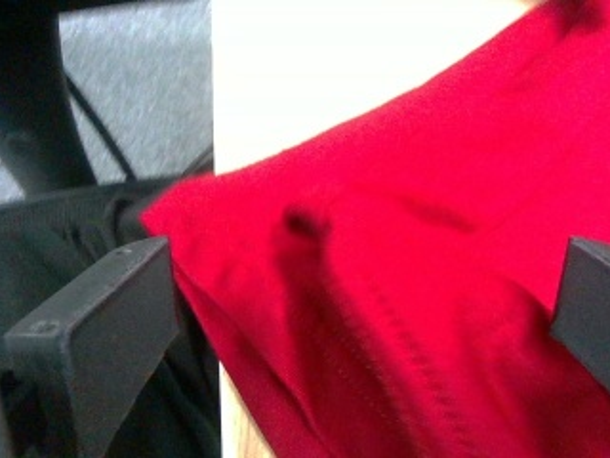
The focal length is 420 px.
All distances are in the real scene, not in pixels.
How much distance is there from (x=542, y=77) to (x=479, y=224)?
7.9 centimetres

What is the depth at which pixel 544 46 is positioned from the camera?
0.603ft

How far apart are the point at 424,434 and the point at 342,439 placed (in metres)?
0.02

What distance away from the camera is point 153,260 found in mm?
85

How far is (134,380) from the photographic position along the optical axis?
77 mm

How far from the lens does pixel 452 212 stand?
150mm

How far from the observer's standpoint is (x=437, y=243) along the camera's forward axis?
0.483ft

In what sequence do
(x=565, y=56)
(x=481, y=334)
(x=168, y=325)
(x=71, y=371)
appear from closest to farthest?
(x=71, y=371) → (x=168, y=325) → (x=481, y=334) → (x=565, y=56)

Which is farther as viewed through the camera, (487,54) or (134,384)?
(487,54)

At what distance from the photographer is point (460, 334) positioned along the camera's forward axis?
0.412 feet

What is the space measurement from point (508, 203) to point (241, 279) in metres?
0.10

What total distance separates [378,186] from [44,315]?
118 mm

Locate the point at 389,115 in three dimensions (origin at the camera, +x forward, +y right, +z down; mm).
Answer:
(169, 35, -47)

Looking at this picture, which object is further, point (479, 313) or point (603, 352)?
point (479, 313)

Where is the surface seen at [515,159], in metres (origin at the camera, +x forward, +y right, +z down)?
(0.156, 0.082, -0.027)

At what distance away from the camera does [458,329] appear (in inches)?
4.99

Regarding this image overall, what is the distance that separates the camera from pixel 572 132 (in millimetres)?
163

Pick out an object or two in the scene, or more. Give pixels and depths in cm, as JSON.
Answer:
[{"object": "cloth", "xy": [513, 191], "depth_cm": 15.4}]
